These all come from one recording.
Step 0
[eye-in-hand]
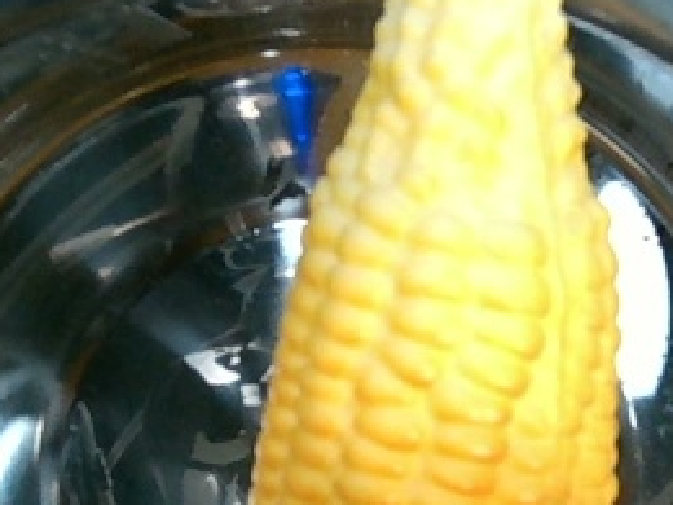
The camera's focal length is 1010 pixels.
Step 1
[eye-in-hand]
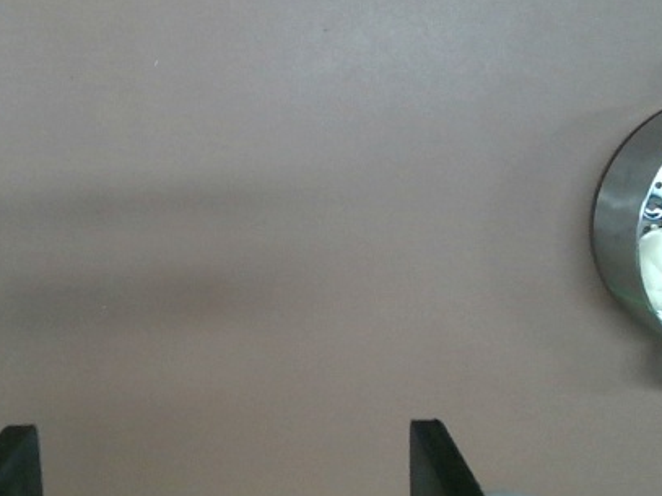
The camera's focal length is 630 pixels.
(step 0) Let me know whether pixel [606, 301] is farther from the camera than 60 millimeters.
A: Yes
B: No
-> A: Yes
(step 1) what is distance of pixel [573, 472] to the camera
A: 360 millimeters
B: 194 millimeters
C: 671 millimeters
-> C: 671 millimeters
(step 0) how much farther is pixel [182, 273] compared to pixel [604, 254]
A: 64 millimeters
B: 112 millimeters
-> B: 112 millimeters
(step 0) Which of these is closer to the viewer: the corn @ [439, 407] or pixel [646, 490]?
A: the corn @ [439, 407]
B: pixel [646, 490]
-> A: the corn @ [439, 407]
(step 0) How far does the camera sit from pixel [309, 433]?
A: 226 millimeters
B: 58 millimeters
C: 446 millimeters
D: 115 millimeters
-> D: 115 millimeters
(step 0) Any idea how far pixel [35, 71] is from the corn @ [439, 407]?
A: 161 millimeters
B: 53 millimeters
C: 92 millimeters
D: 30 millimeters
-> C: 92 millimeters
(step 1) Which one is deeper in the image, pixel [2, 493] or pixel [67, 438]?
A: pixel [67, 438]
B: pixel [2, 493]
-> A: pixel [67, 438]
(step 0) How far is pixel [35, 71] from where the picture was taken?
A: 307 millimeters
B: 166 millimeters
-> B: 166 millimeters
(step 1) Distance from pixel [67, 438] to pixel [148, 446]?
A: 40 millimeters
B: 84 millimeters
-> B: 84 millimeters
